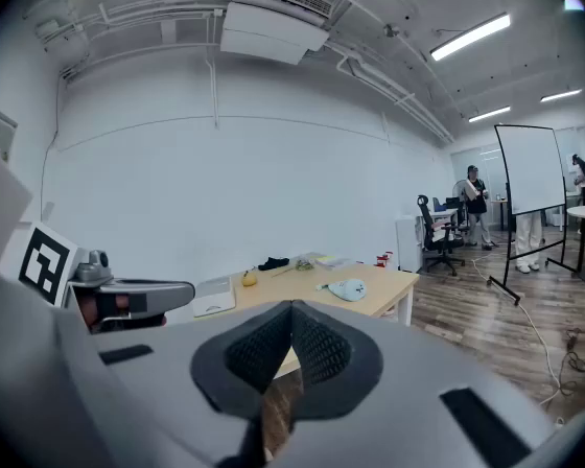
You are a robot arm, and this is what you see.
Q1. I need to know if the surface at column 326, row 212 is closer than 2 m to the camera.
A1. Yes

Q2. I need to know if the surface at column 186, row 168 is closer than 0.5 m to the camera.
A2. No

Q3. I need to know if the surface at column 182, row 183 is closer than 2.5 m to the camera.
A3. Yes

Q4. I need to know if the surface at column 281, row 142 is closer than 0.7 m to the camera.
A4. No

